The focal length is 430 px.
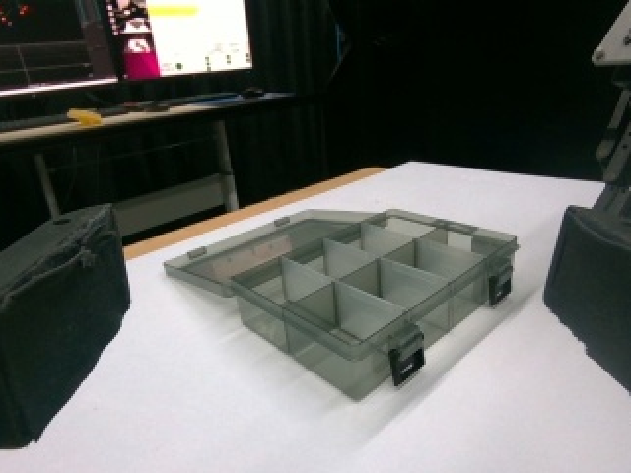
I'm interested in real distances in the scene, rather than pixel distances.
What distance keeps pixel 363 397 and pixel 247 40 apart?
5.010 ft

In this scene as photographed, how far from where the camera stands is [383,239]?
0.389 m

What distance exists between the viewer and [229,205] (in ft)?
5.464

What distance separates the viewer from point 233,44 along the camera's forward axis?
4.937 feet

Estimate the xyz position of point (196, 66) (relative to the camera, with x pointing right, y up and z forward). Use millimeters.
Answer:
(-411, 586, 1456)

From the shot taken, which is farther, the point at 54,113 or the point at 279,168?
the point at 279,168

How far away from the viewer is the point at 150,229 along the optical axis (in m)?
1.643

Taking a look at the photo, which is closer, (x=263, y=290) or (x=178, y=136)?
(x=263, y=290)

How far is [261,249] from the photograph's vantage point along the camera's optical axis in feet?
1.513

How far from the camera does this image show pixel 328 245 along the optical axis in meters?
0.375

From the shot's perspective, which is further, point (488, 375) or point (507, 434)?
point (488, 375)

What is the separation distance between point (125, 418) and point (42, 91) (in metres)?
1.431

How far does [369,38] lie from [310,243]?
1.155m

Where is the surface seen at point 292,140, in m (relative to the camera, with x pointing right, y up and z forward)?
(-0.113, 0.469, 2.102)

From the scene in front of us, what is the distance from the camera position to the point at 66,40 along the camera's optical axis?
1318 mm

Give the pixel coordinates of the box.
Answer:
(351, 286)

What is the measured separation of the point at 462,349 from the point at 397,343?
65mm

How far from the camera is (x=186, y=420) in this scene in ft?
0.807
